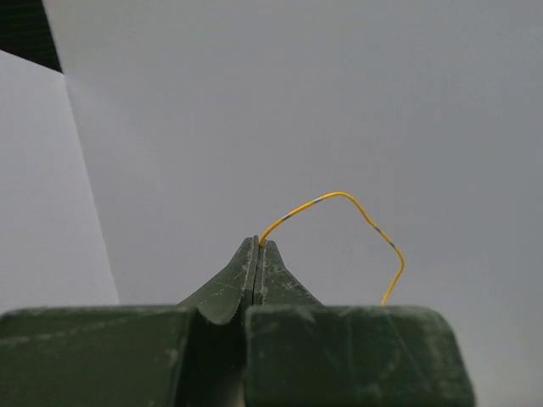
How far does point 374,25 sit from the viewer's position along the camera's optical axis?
517 mm

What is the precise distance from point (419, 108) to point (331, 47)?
0.587 feet

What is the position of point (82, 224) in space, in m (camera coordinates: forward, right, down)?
(0.580, -0.337, 0.028)

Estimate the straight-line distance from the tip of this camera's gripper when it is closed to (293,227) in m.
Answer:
0.495

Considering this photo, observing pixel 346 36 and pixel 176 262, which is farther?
pixel 176 262

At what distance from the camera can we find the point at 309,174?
589 mm

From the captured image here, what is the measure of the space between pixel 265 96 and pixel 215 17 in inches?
5.63

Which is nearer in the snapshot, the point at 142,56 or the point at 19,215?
the point at 19,215

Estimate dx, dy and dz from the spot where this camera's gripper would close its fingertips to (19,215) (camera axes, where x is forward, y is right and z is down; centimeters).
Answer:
(29.5, -33.9, -0.6)

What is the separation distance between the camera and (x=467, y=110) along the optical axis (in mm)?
551

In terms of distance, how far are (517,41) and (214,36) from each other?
18.87 inches

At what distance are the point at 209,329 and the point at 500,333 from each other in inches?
31.55

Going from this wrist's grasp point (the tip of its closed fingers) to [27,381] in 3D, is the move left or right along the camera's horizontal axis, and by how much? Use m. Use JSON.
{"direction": "left", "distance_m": 0.017}

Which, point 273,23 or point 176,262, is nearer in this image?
point 273,23

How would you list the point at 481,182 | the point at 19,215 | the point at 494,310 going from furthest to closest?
the point at 494,310, the point at 481,182, the point at 19,215

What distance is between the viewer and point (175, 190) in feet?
2.002

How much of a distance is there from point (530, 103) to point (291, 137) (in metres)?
0.398

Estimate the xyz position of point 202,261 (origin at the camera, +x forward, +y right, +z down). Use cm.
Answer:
(64.2, -13.8, 10.3)

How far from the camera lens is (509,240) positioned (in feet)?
1.982

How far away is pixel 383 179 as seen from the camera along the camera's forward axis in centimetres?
58.6

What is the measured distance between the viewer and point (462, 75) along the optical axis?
1.749 feet

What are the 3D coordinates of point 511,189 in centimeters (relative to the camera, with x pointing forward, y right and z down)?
(58.1, 42.0, -3.3)

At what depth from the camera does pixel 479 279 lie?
62.7cm

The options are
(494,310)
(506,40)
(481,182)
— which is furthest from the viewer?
(494,310)

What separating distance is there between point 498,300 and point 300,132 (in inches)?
19.74

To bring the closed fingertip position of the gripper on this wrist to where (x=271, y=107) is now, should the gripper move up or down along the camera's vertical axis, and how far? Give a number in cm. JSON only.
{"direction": "up", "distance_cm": 18.9}

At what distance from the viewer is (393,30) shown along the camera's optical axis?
51.8cm
